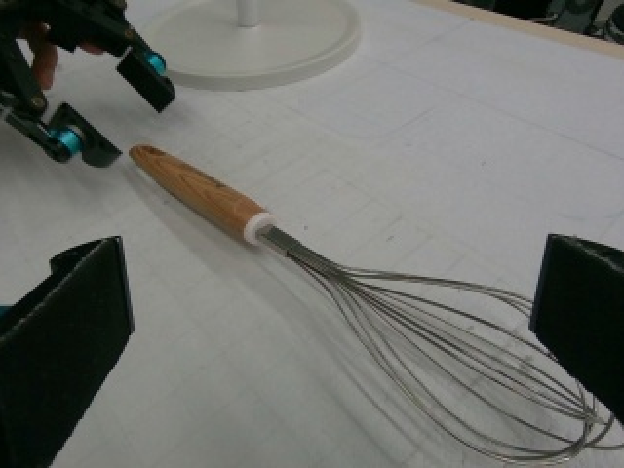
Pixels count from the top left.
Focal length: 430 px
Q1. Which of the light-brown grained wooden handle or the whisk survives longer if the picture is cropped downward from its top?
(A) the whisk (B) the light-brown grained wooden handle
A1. (A)

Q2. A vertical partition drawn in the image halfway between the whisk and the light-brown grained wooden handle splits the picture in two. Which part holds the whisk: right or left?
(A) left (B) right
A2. (B)

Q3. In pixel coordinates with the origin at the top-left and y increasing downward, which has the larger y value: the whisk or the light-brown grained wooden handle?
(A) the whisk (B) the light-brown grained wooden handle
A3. (A)

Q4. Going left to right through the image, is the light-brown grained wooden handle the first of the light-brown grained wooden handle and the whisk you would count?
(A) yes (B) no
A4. (A)

